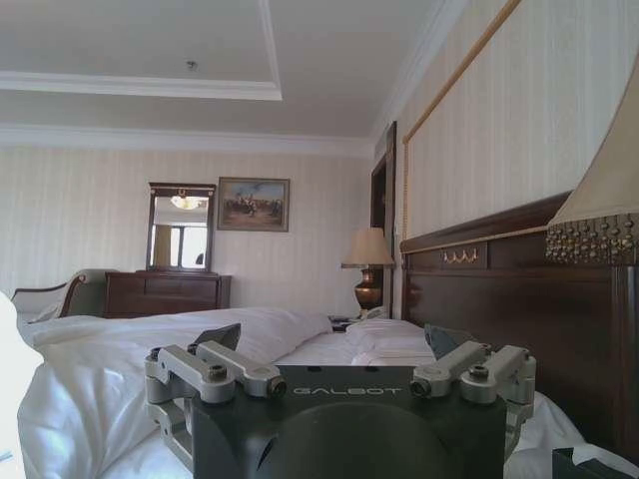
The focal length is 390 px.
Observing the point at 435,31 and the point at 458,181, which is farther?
the point at 435,31

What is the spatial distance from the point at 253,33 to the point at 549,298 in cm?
248.9

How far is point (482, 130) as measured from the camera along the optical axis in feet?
5.21

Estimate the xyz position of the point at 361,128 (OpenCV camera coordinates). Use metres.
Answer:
(0.482, -1.177, 4.040)

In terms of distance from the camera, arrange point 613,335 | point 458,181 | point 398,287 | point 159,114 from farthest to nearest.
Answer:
point 159,114
point 398,287
point 458,181
point 613,335

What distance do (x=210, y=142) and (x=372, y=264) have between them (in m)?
2.49

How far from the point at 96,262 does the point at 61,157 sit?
4.065 feet

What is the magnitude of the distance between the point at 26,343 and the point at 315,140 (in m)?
3.83

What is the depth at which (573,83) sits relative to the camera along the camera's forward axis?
1.04m

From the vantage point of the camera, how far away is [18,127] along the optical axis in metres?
4.25

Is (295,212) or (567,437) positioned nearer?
(567,437)

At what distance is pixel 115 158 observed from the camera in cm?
428.6

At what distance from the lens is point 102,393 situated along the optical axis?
0.84m

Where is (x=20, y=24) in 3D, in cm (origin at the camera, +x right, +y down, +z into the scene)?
(-199.0, -147.2, 263.3)

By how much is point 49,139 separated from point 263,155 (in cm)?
235.9

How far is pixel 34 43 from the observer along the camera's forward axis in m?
2.84

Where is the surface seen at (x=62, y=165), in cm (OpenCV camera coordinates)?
(-277.2, -84.5, 426.0)

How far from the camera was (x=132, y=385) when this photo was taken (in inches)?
35.51

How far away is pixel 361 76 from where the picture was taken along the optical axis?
2989 mm

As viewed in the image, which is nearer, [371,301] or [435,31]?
[435,31]

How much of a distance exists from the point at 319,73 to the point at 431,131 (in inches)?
45.25

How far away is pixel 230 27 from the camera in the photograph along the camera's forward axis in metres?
2.60

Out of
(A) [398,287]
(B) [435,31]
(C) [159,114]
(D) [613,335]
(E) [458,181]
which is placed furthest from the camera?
(C) [159,114]
